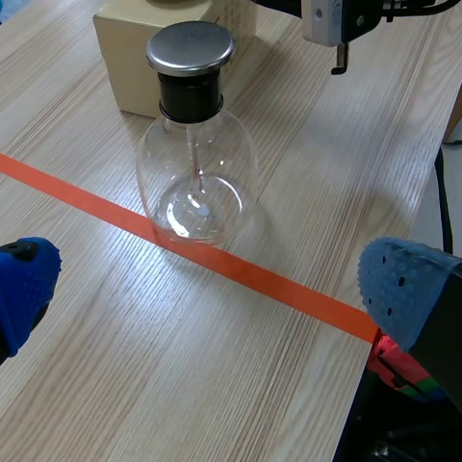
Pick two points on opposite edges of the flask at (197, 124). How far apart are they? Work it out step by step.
True span: about 16.4 cm
Opposite edges: (197, 21), (197, 241)
Apparent span = 241 - 21 = 220 px
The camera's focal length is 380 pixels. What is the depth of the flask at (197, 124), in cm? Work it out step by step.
Distance = focal length * true span / apparent span = 380 * 16.4 / 220 = 28.3 cm
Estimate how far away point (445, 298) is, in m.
0.080
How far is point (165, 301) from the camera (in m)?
0.294
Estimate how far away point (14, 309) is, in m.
0.093
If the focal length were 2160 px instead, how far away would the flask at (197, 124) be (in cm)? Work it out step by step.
Distance = focal length * true span / apparent span = 2160 * 16.4 / 220 = 161.0 cm
